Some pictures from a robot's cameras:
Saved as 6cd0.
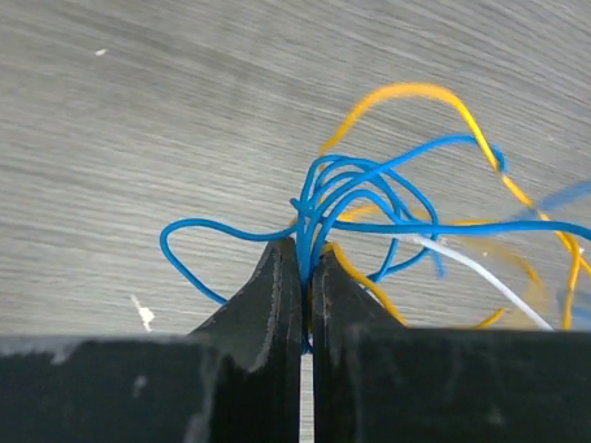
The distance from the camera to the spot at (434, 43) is 23.7 cm.
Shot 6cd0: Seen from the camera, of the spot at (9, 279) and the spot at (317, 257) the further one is the spot at (9, 279).
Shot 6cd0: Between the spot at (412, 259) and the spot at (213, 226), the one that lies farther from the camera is the spot at (412, 259).
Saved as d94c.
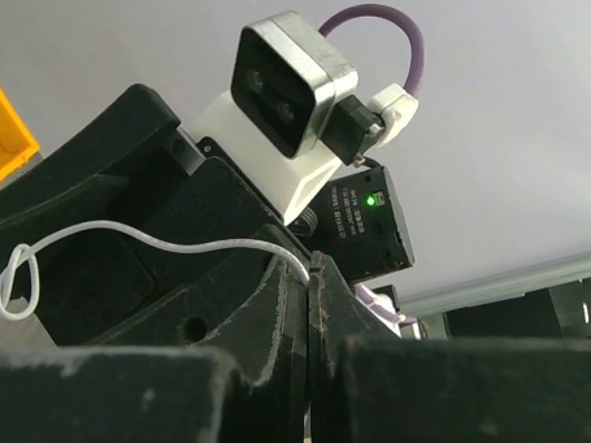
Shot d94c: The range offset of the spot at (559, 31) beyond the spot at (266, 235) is 47.3 cm.
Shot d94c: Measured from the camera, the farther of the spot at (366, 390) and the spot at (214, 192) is the spot at (214, 192).
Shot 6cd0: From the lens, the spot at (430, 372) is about 3.3 cm away.
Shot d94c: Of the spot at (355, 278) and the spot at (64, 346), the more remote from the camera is the spot at (355, 278).
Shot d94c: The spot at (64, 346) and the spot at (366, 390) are 20.3 cm apart.
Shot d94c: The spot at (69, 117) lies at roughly 78.4 cm from the camera.
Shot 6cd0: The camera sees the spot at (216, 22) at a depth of 20.5 cm.
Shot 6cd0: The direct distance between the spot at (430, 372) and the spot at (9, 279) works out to 23.6 cm.
